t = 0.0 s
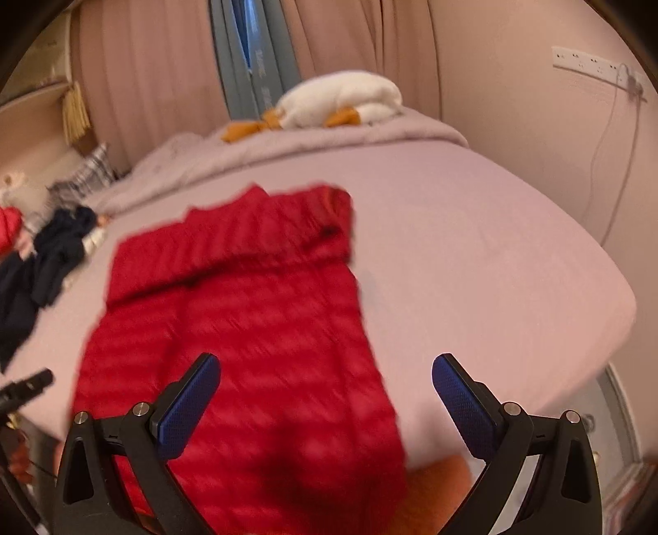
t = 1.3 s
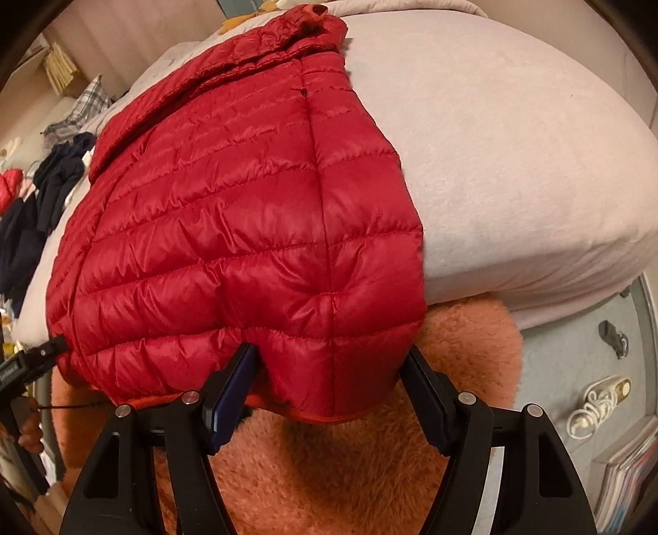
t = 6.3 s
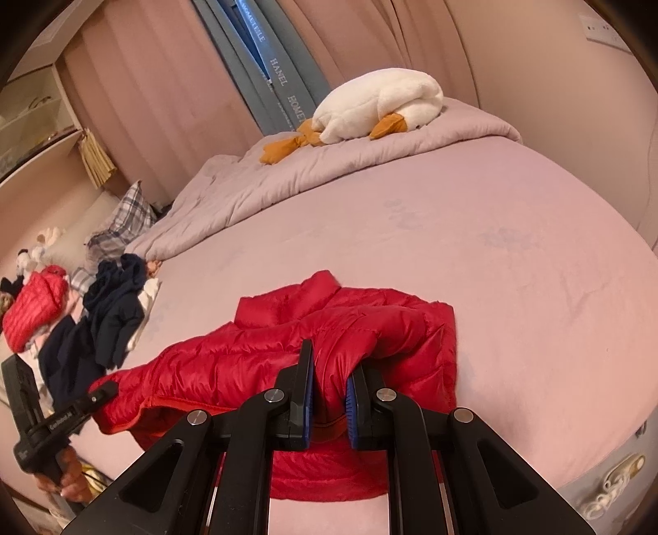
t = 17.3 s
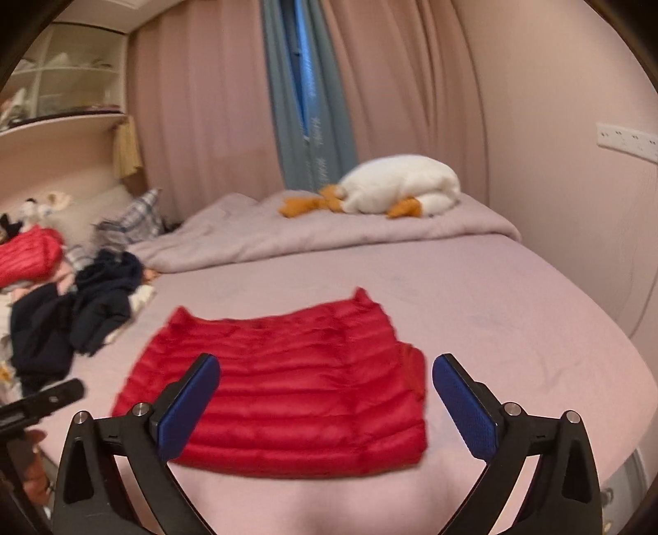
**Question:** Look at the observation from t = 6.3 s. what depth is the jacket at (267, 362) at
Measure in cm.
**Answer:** 11.9

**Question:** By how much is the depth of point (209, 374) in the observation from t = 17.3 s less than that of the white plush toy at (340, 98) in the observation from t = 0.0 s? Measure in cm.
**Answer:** 62.2

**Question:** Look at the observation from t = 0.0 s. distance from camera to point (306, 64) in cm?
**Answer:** 104.5

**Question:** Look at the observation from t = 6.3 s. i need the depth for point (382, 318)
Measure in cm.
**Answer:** 10.9

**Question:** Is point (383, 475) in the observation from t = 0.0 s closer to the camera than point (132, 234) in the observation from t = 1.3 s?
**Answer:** no

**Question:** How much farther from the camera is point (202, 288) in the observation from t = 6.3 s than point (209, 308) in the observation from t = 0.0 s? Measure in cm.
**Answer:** 36.2

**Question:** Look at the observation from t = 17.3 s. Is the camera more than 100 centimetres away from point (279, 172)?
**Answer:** yes

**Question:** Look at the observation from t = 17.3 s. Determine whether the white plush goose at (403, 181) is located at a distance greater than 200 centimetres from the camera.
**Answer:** no

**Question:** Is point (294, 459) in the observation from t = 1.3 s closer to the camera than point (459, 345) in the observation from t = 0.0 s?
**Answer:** yes

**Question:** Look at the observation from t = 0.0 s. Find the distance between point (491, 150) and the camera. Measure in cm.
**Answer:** 96.7

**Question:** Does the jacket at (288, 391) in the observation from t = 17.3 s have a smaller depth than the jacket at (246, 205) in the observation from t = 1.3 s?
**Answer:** no

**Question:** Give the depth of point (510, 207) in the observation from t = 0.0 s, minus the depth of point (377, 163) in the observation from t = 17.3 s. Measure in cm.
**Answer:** -54.7

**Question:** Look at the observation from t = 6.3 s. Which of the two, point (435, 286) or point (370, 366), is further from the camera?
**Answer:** point (435, 286)

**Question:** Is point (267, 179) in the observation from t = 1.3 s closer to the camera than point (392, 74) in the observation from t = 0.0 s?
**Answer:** yes

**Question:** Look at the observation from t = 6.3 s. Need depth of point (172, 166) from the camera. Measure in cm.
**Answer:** 131.2

